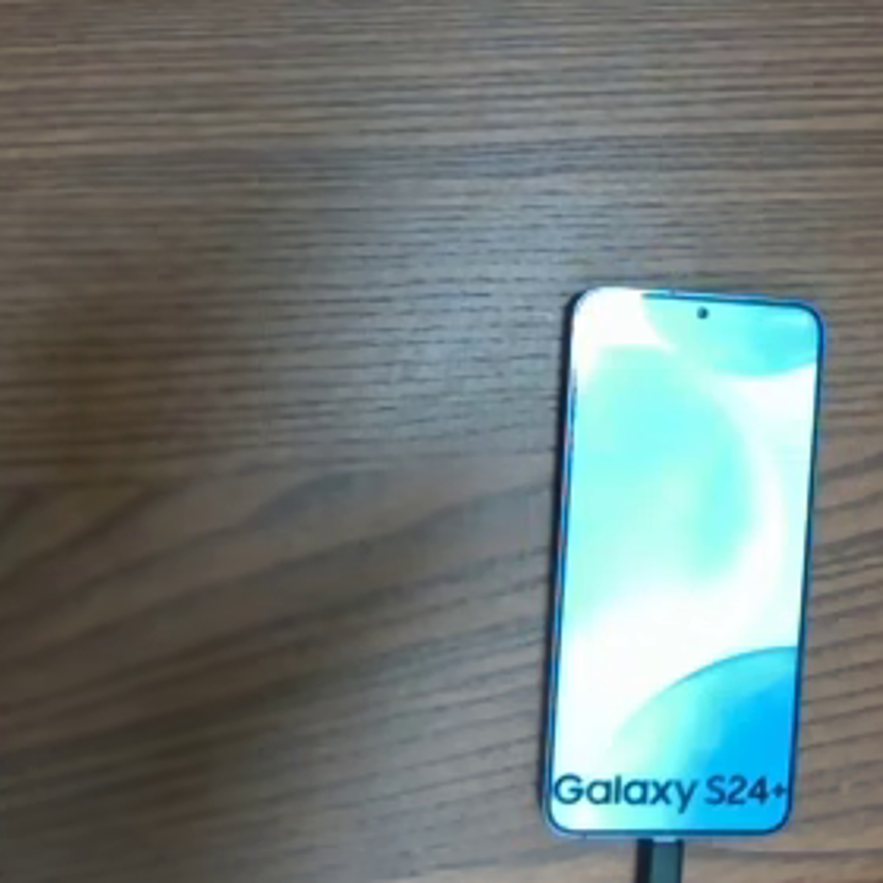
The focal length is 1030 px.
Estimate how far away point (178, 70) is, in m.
0.281
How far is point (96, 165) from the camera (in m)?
0.279
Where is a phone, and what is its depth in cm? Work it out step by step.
Location: (695, 389)
Edges: (667, 833), (700, 295)
Apparent size = √((700 − 667)² + (833 − 295)²) = 539 px
Actual size ≈ 15.6 cm
Depth = focal length × actual size ÷ apparent size = 1030 × 15.6 ÷ 539 = 29.8 cm
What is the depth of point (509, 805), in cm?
30.0
